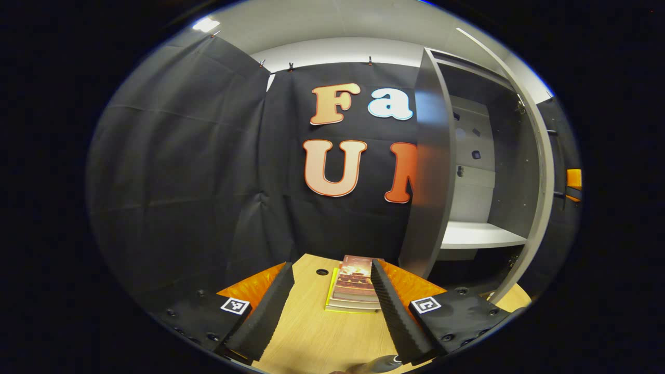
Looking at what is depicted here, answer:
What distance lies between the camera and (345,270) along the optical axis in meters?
0.501

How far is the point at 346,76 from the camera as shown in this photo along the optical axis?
2.661ft

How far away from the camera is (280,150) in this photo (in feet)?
2.952

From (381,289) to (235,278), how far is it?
0.908 metres

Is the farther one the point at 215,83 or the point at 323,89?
the point at 323,89

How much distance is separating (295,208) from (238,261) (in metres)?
0.469

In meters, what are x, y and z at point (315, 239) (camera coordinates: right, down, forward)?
(-0.091, 0.319, 0.873)

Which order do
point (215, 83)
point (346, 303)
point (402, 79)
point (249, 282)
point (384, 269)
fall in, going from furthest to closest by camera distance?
1. point (402, 79)
2. point (215, 83)
3. point (346, 303)
4. point (384, 269)
5. point (249, 282)

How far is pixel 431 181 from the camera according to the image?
0.407 m

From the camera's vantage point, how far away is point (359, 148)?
78.0 centimetres

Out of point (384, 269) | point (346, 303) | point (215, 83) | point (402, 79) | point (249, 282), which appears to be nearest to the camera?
point (249, 282)

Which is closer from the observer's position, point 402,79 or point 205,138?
point 205,138

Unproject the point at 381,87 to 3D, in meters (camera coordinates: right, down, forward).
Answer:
(0.286, -0.664, 0.759)

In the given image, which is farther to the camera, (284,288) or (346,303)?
(346,303)

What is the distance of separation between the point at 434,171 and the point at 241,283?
0.473 meters

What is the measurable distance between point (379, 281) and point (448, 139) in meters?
0.349

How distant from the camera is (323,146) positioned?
83.0 centimetres

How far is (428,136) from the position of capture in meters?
0.439

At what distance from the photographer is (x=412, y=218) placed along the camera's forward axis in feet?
1.869

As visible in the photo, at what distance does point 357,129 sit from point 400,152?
256 mm

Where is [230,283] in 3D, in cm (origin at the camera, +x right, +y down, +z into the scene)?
(-53.8, 57.4, 61.4)

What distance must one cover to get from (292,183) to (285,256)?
52.1 cm

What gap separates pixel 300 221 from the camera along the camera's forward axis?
888 millimetres
